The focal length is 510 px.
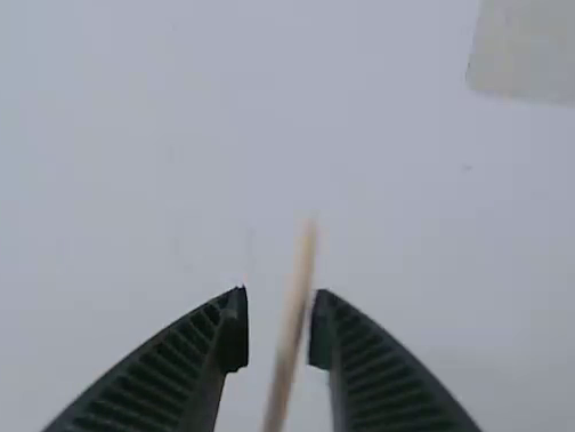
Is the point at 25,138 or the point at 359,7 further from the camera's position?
the point at 25,138

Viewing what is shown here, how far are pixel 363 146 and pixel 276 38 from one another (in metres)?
0.076

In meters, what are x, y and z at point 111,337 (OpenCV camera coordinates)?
(-0.126, 0.087, 0.371)

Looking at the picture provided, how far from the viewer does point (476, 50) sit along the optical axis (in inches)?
10.00

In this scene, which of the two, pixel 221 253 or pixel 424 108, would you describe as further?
pixel 221 253

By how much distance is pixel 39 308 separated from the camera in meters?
0.383

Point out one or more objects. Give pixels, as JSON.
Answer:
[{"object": "blurred stick", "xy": [298, 269]}]

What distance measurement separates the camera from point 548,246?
275 millimetres

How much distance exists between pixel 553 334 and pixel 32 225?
34.0 centimetres

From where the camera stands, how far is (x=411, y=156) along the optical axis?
0.278 meters

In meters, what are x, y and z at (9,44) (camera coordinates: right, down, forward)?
(-0.177, -0.109, 0.325)

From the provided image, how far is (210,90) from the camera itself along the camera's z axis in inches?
11.76

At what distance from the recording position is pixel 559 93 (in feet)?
0.829

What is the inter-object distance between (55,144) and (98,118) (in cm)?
3.8

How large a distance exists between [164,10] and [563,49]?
0.210 m

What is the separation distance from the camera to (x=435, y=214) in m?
0.285

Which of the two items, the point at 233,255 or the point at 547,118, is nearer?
the point at 547,118

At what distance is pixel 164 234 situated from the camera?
0.337 m
